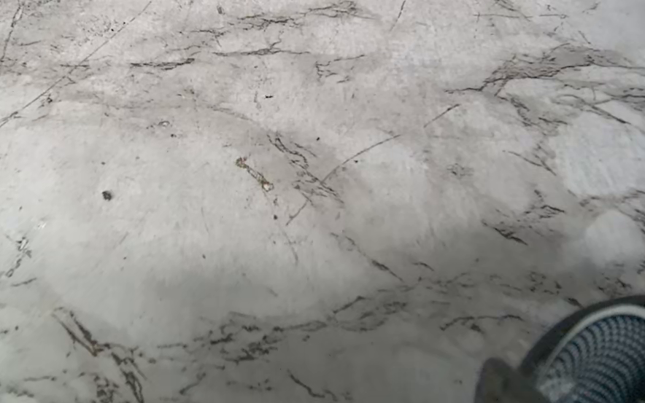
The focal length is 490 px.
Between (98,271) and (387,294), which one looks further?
(387,294)

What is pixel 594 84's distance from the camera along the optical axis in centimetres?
26.5

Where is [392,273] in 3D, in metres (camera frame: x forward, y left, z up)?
(0.192, -0.023, -0.023)

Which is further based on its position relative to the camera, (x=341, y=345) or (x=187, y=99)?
(x=187, y=99)

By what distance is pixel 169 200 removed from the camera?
0.606 feet

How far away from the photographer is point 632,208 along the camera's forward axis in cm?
23.0

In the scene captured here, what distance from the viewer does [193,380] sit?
16.0 centimetres

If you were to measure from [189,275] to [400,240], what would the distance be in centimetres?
8.0

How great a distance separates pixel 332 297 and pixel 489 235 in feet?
0.225

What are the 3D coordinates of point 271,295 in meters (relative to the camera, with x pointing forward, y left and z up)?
(0.178, 0.020, -0.030)

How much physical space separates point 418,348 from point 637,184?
12.7 centimetres

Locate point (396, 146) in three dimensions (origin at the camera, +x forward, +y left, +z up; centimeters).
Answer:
(22.0, -3.0, 2.3)

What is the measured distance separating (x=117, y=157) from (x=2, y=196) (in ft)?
0.147

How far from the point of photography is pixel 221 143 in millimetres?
202

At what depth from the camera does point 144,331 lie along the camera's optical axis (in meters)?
0.163

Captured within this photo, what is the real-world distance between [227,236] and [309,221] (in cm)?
3.2

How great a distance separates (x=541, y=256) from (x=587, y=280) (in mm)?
17

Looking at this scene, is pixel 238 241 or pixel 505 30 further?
pixel 505 30

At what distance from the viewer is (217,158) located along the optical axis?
19.8 cm

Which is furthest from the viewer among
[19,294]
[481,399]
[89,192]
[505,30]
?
[505,30]

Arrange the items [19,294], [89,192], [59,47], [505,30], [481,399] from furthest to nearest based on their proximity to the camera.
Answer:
[505,30]
[59,47]
[89,192]
[19,294]
[481,399]

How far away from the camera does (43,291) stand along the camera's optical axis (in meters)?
0.160

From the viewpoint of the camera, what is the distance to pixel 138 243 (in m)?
0.175
